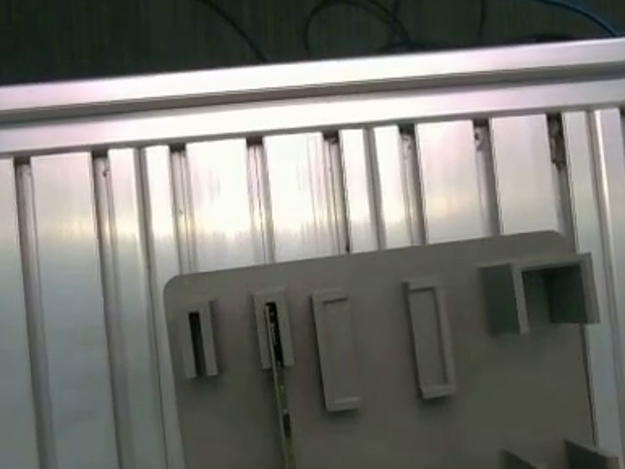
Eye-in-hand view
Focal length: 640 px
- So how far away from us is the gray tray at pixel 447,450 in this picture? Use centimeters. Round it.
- About 32 centimeters.
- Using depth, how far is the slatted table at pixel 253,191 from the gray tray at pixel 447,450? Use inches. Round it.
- It comes to 6 inches.
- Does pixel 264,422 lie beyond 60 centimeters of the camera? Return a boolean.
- false
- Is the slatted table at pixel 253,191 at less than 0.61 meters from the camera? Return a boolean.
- true
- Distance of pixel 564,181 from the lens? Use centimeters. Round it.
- Maybe 35 centimeters.
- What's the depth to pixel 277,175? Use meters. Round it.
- Maybe 0.33 meters.
